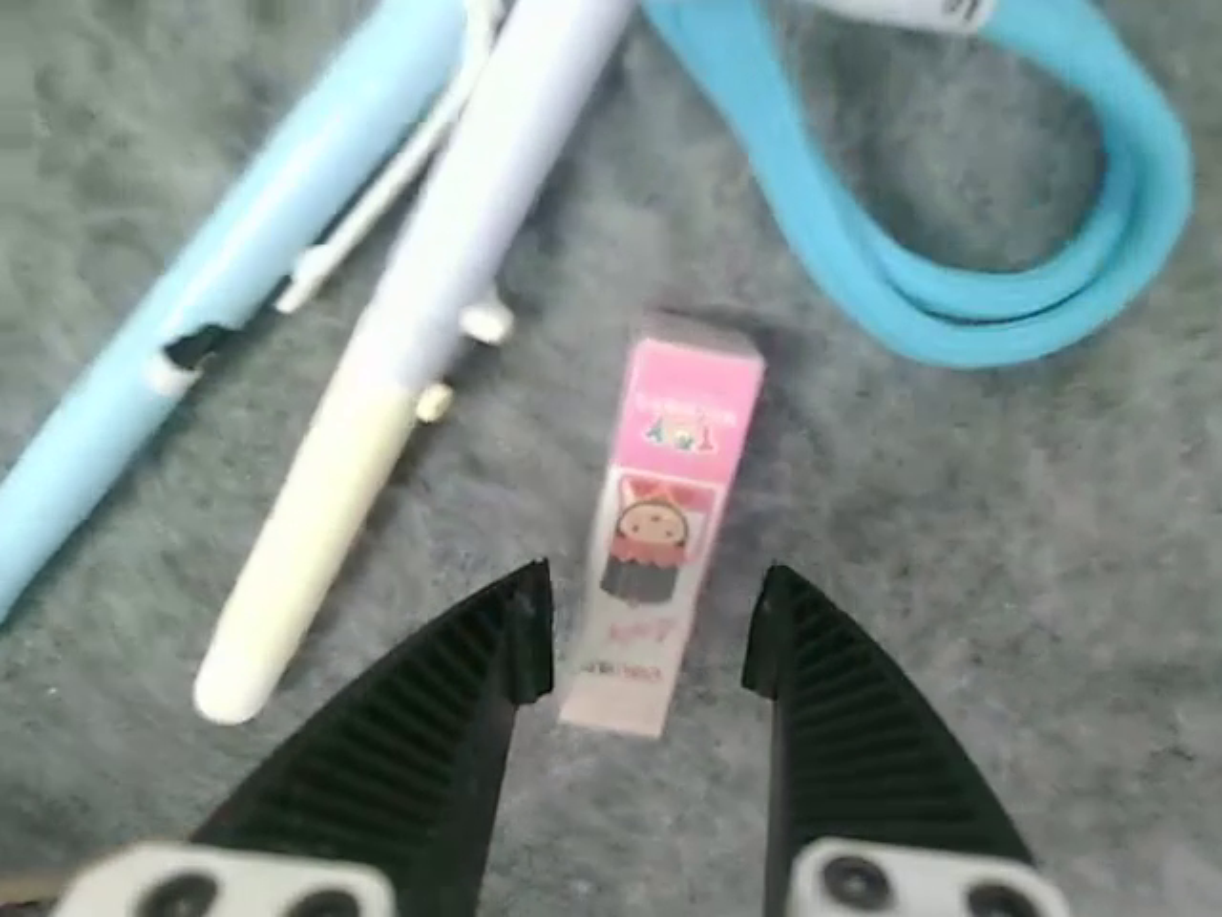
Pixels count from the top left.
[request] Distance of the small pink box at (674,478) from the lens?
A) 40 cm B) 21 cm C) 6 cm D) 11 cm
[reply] D
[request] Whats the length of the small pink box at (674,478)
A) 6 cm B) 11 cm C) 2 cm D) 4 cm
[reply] A
